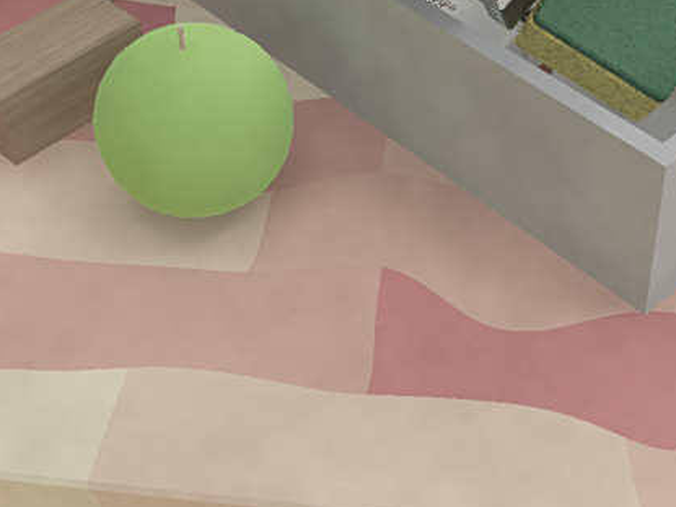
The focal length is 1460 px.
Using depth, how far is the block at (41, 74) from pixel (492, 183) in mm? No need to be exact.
190

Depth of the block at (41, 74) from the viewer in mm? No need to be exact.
601

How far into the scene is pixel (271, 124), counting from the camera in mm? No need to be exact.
555

